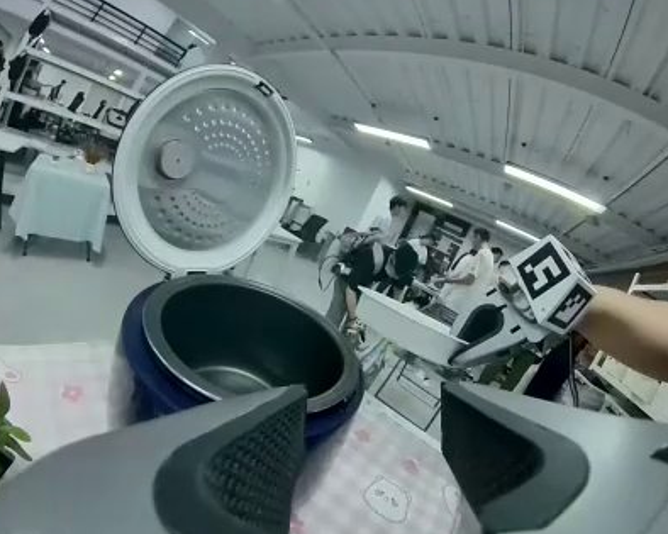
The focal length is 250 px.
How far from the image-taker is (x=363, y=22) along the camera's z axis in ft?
6.08

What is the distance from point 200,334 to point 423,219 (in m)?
4.45

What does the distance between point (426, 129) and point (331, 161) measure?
5.822 feet

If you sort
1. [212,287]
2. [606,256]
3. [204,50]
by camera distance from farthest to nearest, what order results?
[606,256], [204,50], [212,287]

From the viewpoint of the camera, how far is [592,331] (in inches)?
9.14

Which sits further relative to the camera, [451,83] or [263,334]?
[451,83]

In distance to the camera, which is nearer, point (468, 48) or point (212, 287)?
point (212, 287)

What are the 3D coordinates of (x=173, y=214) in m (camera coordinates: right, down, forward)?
(-0.195, -0.062, 0.289)

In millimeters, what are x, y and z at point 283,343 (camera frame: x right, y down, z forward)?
(-78, 118, 390)

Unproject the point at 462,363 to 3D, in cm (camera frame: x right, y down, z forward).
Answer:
(15.9, 12.4, 28.9)

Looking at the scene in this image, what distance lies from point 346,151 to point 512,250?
3515 mm

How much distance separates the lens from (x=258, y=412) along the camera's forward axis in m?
0.07

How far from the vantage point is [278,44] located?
270.9 cm

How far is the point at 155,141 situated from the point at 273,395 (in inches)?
11.00

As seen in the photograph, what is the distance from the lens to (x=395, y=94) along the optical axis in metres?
2.79

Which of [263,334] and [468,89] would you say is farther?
[468,89]

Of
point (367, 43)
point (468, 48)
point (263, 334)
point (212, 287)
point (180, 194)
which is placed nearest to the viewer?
point (180, 194)

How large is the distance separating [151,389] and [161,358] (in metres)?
0.02

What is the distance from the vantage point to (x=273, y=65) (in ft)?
10.54

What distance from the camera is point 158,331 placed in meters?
0.20

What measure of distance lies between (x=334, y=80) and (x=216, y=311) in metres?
3.77

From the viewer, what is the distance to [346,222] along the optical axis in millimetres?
4480

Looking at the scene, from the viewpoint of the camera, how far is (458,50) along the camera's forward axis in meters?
1.55
